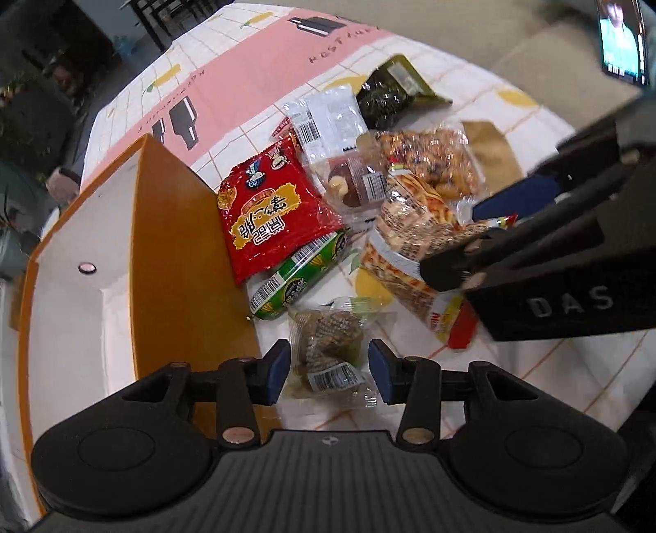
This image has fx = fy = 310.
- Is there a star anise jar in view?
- no
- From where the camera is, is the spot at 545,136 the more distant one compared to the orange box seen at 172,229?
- yes
